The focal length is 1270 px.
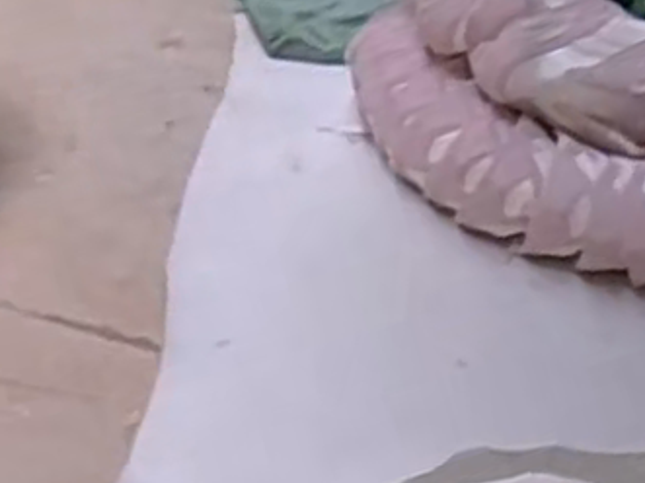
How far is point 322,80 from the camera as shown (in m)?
1.632

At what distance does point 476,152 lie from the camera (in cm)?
139.6

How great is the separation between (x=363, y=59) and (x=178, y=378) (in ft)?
1.744

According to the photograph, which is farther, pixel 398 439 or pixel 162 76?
pixel 162 76

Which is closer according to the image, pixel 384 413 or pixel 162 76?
pixel 384 413

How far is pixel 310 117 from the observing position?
1562 mm

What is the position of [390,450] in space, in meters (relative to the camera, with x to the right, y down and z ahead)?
(0.066, 0.201, 1.212)

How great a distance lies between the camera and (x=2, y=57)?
1.680 m

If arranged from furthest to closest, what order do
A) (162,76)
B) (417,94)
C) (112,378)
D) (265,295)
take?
(162,76) > (417,94) > (265,295) > (112,378)

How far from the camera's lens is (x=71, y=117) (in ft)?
5.094

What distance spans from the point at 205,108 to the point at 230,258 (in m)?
0.311

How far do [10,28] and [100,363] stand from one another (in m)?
0.712

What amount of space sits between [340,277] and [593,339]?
272 mm

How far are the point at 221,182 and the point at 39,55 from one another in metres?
0.396

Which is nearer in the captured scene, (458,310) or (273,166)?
(458,310)

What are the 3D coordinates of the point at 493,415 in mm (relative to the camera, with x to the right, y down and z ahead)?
(168, 170, 1231)

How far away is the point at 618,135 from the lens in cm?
134.2

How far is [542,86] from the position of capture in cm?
135.7

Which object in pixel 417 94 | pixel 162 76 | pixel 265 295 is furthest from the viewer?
pixel 162 76

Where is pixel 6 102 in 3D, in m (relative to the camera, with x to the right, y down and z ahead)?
(-0.384, -0.168, 1.577)

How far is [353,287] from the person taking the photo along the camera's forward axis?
133.5 centimetres

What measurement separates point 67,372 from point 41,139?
1.329 feet

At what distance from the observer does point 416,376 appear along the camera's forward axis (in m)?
1.259
